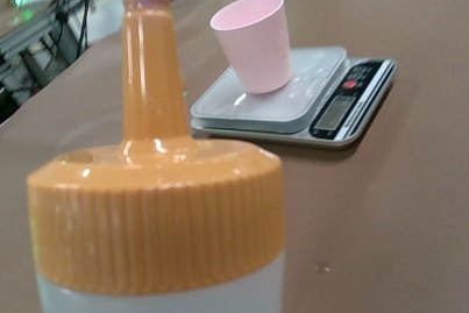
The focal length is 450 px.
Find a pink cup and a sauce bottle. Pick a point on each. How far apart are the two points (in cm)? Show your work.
Pink cup: pixel (254, 42), depth ≈ 43.8 cm
Sauce bottle: pixel (161, 296), depth ≈ 7.7 cm
Difference in the image plane ≈ 15.9 cm
Depth difference = 43.8 - 7.7 = 36.1 cm
Straight-line distance = sqrt(difference in the image plane^2 + depth difference^2) = sqrt(15.9^2 + 36.1^2) = 39.4 cm
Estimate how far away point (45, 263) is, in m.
0.082
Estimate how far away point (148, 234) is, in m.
0.074
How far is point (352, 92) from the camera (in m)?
0.468
